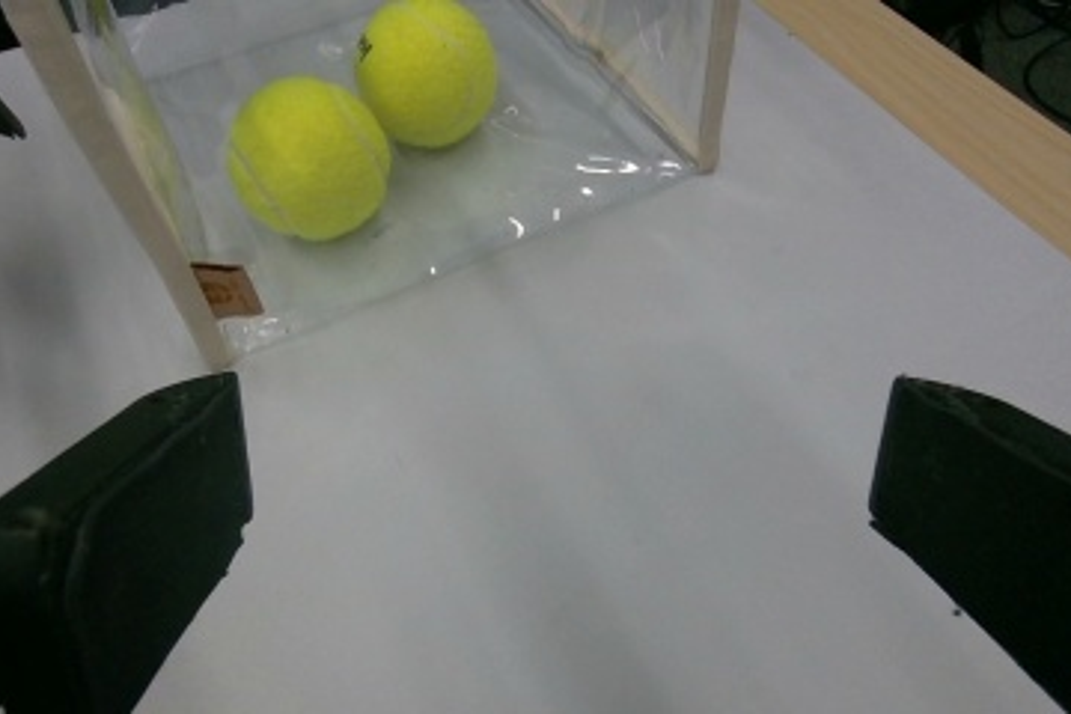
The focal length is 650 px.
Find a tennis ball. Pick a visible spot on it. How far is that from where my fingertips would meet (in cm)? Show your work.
Where the fingertips would meet: at (555, 394), depth ≈ 11.2 cm
Tennis ball: at (307, 156), depth ≈ 24.5 cm
Forward = object depth - fingertip depth = 24.5 - 11.2 = 13.3 cm
Right of the fingertips ≈ -8.3 cm
Down from the fingertips ≈ -8.2 cm
Distance = sqrt(forward^2 + right^2 + down^2) = sqrt(13.3^2 + (-8.3)^2 + (-8.2)^2) = 17.7 cm
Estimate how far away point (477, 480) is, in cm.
23.9
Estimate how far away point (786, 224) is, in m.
0.297
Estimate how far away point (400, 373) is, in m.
0.262
